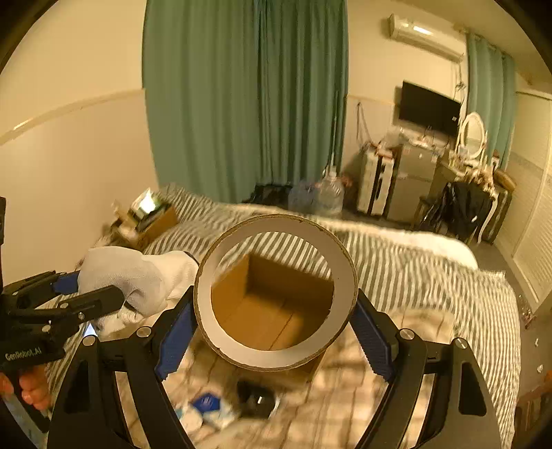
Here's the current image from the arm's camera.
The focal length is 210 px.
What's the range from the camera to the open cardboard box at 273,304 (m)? 0.446 meters
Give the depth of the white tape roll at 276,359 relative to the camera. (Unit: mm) 104 millimeters
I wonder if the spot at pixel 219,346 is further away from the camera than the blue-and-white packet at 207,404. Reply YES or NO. NO
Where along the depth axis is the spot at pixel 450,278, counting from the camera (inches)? 16.5 inches
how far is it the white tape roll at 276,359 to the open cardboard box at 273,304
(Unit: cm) 35.2 centimeters
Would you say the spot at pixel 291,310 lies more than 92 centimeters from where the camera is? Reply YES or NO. NO
